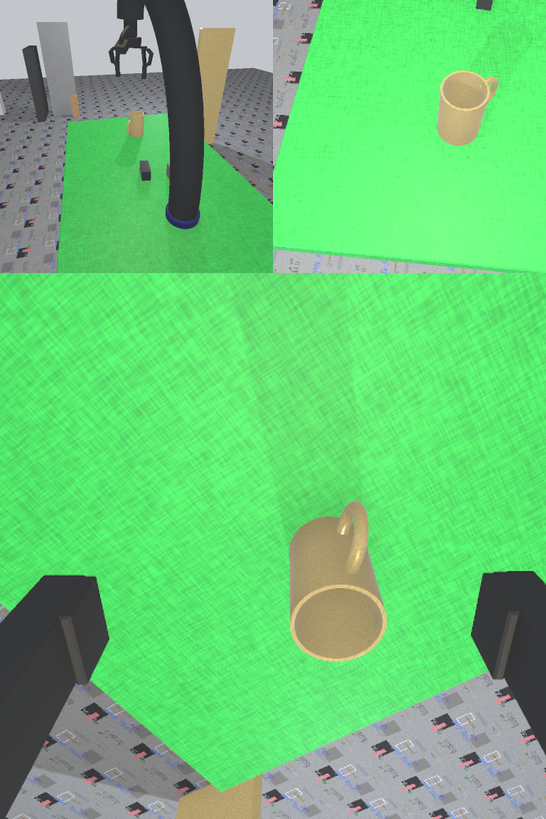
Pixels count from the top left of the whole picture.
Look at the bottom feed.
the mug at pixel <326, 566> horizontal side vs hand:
Right
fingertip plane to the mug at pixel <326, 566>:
220mm
